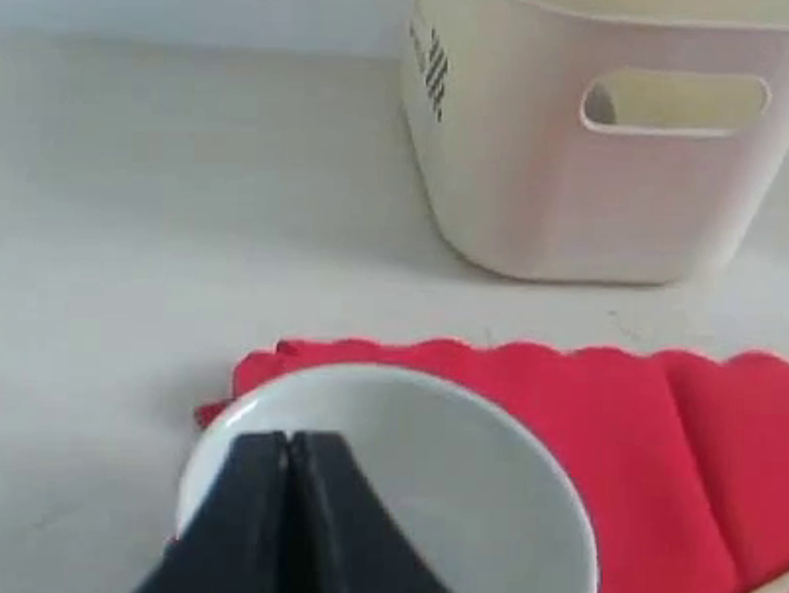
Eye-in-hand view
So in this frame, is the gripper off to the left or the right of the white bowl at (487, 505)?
left
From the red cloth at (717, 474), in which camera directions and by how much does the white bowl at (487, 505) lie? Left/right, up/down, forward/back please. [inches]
3.9 inches to the left, 0.0 inches down and 1.8 inches back
